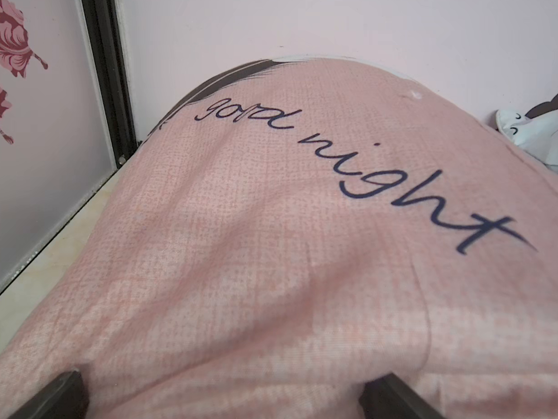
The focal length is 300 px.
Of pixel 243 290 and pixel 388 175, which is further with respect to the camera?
pixel 388 175

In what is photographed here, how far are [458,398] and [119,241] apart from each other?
12.1 cm

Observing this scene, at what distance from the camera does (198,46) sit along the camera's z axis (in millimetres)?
412

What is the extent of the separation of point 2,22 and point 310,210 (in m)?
0.34

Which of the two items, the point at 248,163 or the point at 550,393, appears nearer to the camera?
the point at 550,393

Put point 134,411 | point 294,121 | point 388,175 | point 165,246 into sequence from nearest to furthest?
1. point 134,411
2. point 165,246
3. point 388,175
4. point 294,121

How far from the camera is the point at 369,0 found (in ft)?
1.26

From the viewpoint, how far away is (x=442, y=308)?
98mm

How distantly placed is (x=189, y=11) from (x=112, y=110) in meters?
0.17

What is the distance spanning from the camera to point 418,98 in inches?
7.59

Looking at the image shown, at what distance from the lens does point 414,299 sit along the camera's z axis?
0.321 feet

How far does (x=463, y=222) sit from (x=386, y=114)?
0.247 feet

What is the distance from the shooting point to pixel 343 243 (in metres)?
0.11

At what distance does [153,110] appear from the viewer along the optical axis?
461 millimetres

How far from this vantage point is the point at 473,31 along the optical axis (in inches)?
15.82

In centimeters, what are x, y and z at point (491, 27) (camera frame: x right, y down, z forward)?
(22.7, -18.7, 39.9)

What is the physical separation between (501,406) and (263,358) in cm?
6.5

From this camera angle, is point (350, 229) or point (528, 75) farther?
point (528, 75)

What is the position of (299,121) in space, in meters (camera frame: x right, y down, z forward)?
(0.009, -0.043, 0.167)

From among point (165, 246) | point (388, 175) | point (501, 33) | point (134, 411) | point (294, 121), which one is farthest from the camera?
point (501, 33)

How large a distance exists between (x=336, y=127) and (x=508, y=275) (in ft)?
0.30

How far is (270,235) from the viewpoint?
114 mm

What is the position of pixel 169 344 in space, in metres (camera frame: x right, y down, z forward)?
(-0.034, 0.039, 0.088)
